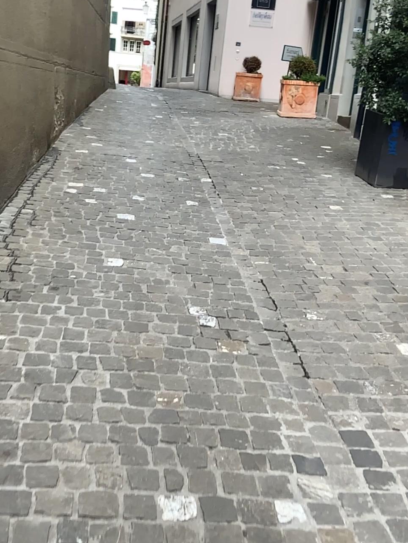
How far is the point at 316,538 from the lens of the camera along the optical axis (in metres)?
1.88

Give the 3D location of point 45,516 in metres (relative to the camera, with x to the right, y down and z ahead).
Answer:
(-0.42, 0.65, 1.78)

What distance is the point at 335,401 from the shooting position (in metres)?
2.56

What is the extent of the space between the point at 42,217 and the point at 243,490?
8.72ft

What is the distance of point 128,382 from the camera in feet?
8.15

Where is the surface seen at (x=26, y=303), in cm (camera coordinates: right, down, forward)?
(-79, 14, 297)

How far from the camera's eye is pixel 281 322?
318cm

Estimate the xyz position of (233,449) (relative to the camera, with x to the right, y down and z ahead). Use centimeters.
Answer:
(10, 58, 220)

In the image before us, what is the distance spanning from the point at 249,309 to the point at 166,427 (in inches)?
44.1

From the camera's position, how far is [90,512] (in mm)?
1821

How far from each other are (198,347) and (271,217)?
2.12 m

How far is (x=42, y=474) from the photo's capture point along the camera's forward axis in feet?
6.31

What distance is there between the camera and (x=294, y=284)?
11.9 feet

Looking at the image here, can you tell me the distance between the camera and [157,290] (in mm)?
3322

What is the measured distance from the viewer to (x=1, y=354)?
2.53m
